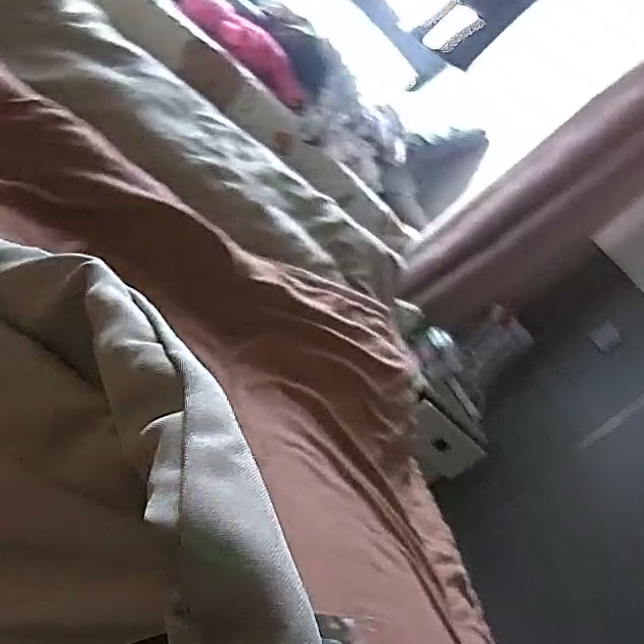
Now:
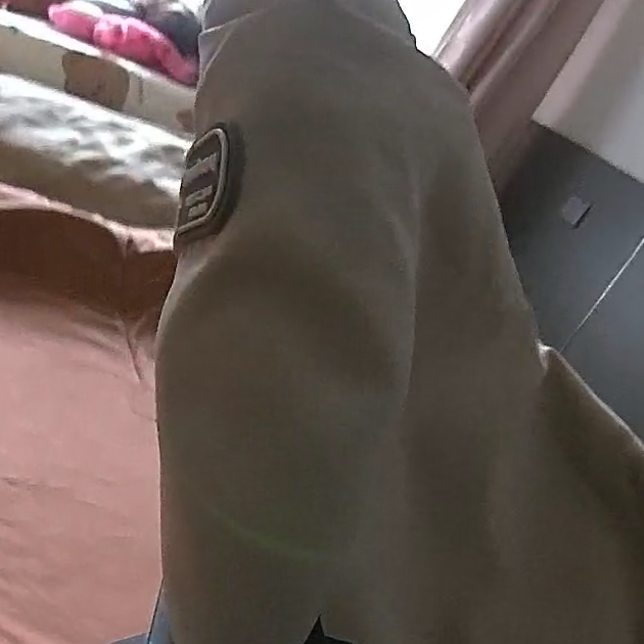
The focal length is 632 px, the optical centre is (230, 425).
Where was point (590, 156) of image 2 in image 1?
[636, 292]
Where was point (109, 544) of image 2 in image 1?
hidden
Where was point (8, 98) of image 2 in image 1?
[148, 75]
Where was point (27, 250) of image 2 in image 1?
[150, 246]
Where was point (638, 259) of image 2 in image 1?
out of view
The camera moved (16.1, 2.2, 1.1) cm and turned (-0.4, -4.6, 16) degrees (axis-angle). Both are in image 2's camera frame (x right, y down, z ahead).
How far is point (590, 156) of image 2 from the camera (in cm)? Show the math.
Same point in image 1: (636, 292)
Lens distortion: too large to triangulate
Depth by eye: about 153.2 cm
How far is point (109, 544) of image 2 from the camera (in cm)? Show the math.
Same point in image 1: hidden, so can't triangulate
Depth by eye: about 49.9 cm
